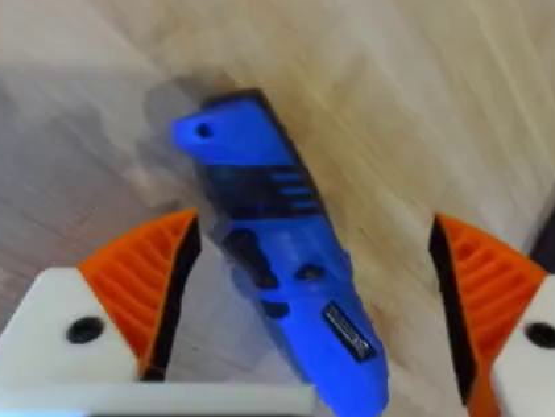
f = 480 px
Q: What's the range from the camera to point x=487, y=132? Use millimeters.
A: 367 mm
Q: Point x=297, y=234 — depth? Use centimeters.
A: 22.1 cm
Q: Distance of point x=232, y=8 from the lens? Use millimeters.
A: 222 mm
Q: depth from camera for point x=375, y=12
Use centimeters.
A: 27.5 cm
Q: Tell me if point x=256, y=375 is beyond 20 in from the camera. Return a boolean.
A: false
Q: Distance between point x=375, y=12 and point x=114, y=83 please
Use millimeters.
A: 157 mm
